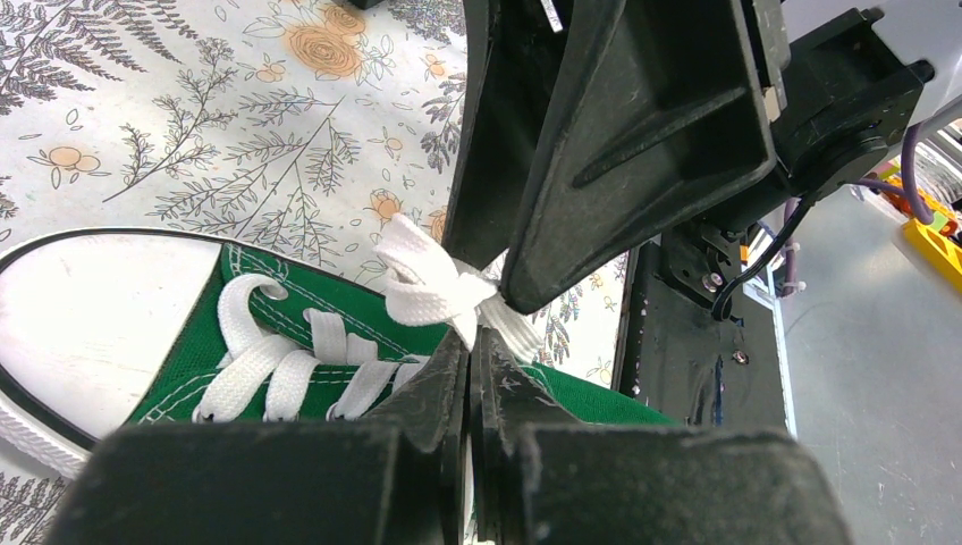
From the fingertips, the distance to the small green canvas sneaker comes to 9.1 cm.
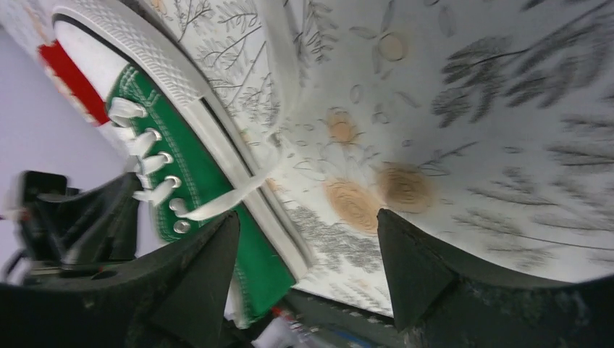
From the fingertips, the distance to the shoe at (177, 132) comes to 10.6 cm.
